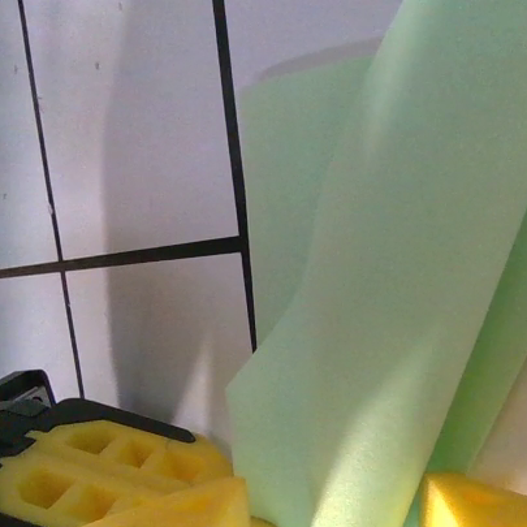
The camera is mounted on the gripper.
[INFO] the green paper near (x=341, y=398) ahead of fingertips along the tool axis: 1.5 cm.
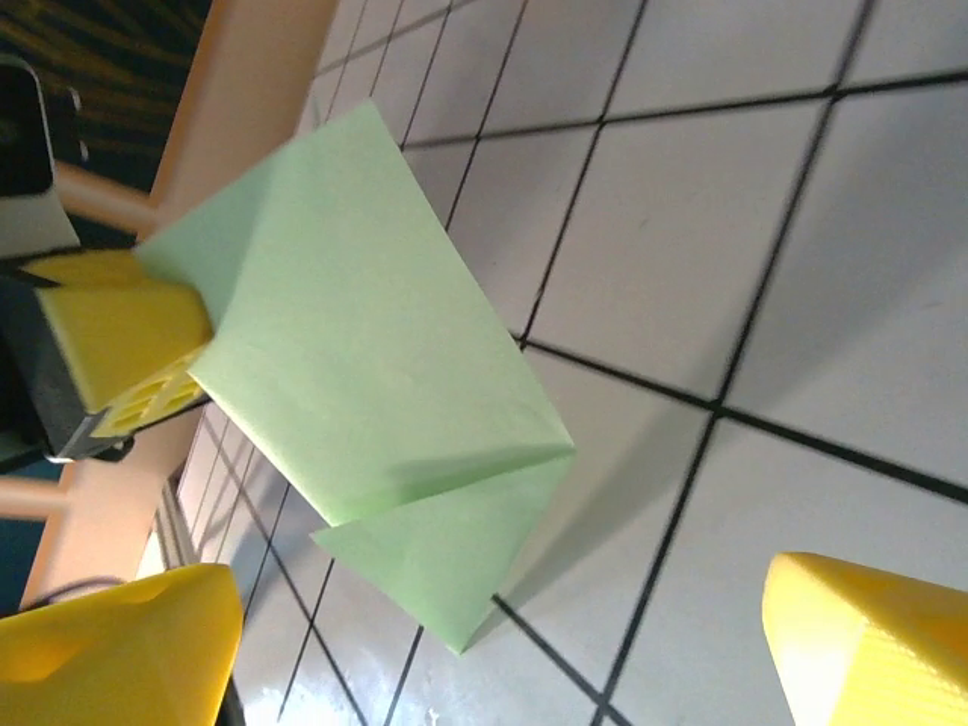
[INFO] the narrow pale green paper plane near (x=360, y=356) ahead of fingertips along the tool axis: 7.1 cm.
